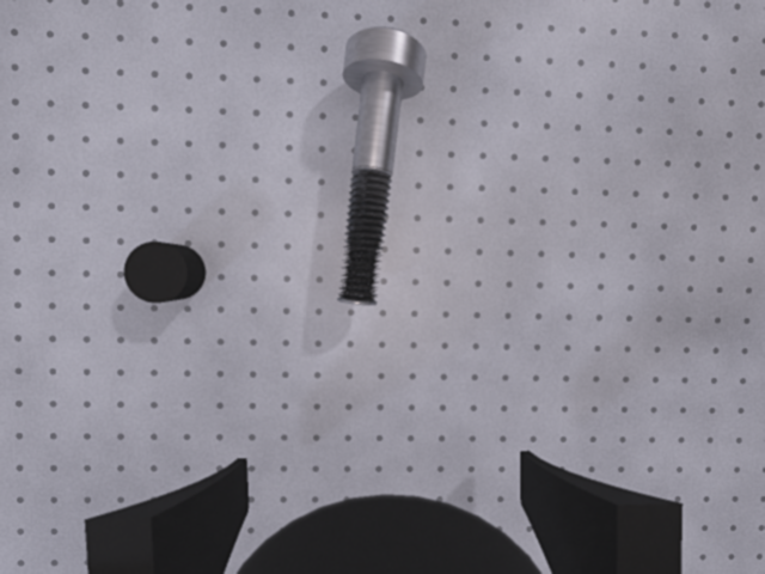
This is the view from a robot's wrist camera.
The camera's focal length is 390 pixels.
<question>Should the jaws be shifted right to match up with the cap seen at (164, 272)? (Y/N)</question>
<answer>N</answer>
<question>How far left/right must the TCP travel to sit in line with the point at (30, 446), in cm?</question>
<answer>Left 11.0 cm</answer>
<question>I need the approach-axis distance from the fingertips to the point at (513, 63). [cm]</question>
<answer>1.5 cm</answer>
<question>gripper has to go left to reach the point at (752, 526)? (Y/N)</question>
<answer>N</answer>
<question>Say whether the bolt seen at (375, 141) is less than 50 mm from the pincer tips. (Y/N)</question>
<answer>N</answer>
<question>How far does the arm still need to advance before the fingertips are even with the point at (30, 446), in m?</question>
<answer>0.008 m</answer>
